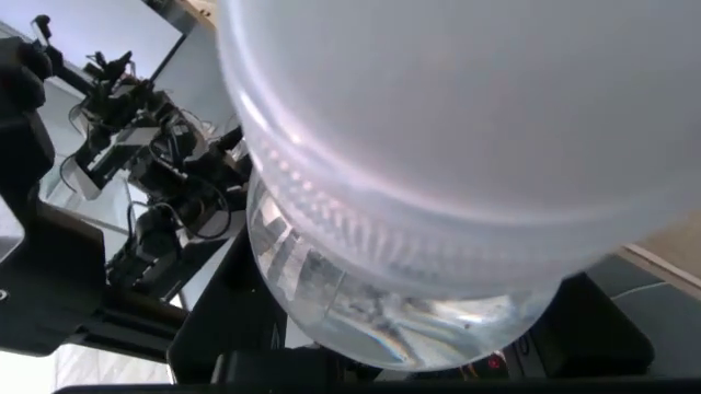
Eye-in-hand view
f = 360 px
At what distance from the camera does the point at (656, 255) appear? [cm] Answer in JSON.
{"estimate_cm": 46.0}
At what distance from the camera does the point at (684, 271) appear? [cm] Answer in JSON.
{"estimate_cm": 44.0}
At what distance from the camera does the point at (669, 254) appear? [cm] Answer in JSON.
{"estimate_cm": 45.4}
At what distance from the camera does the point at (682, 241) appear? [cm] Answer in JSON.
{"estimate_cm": 45.1}
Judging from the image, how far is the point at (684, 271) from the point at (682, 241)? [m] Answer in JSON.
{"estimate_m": 0.040}
